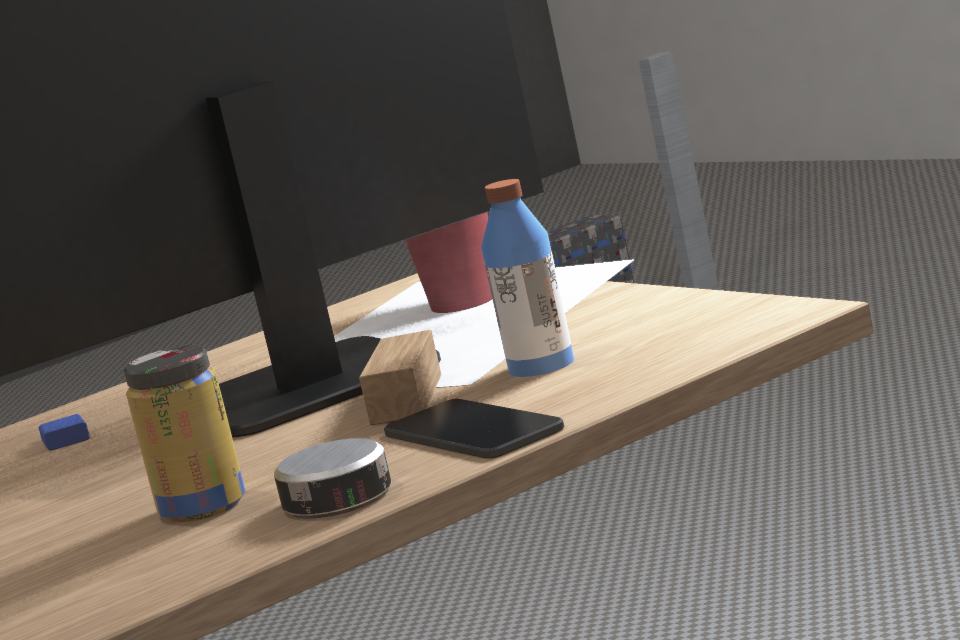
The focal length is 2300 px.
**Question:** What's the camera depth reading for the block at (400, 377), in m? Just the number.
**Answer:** 1.91

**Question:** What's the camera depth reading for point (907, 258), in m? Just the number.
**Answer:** 4.78

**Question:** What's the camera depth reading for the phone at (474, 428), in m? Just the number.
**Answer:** 1.82

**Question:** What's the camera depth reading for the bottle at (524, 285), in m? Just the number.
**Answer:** 1.94

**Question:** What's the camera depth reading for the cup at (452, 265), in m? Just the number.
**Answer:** 2.24

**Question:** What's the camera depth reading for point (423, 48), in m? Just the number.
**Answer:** 2.12

